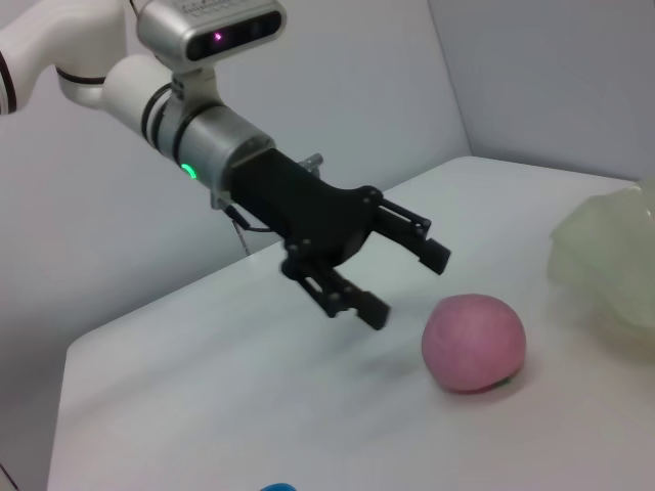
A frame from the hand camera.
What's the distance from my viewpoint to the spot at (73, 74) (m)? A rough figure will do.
around 0.45 meters
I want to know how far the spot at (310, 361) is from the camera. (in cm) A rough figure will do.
around 51 centimeters
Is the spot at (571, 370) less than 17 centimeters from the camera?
no
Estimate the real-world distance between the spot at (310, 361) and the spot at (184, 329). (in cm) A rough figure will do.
around 22 centimeters
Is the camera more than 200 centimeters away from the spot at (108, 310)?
no
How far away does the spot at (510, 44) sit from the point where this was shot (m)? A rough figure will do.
around 0.72 meters
